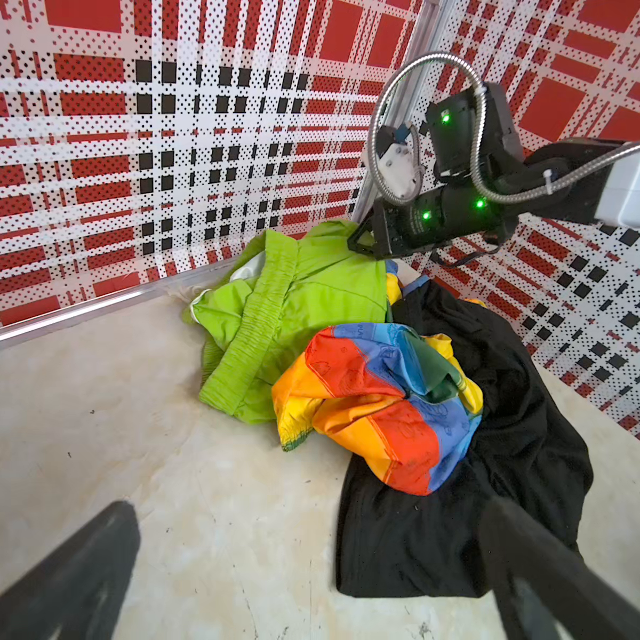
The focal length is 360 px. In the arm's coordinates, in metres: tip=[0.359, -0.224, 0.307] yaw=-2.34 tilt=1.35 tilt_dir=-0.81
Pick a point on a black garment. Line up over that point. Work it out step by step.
Black garment: at (406, 538)
Spot straight below the gripper: below the picture
Error right in the picture ≈ 0.169 m
Error up in the picture ≈ 0.112 m
Picture right, in the arm's axes = (cos(yaw), sin(yaw)) = (cos(-2.34), sin(-2.34)) = (-0.696, -0.718)
Picture up, in the arm's axes = (-sin(yaw), cos(yaw)) = (0.718, -0.696)
Move = error right × picture right + error up × picture up = 0.169 × (-0.696, -0.718) + 0.112 × (0.718, -0.696) = (-0.037, -0.199) m
New position = tip + move = (0.359, -0.224) + (-0.037, -0.199) = (0.322, -0.423) m
Length of the move = √((-0.037)² + (-0.199)²) = 0.202 m
Lined up already (within 0.02 m)? 0.202 ≥ 0.02, so no
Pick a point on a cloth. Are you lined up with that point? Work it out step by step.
Cloth: at (377, 388)
Spot straight below the gripper: below the picture
Error right in the picture ≈ 0.117 m
Error up in the picture ≈ 0.207 m
Picture right, in the arm's axes = (cos(yaw), sin(yaw)) = (cos(-2.34), sin(-2.34)) = (-0.696, -0.718)
Picture up, in the arm's axes = (-sin(yaw), cos(yaw)) = (0.718, -0.696)
Move = error right × picture right + error up × picture up = 0.117 × (-0.696, -0.718) + 0.207 × (0.718, -0.696) = (0.067, -0.228) m
New position = tip + move = (0.359, -0.224) + (0.067, -0.228) = (0.426, -0.452) m
Length of the move = √(0.067² + (-0.228)²) = 0.238 m
Lined up (within 0.02 m)? 0.238 ≥ 0.02, so no
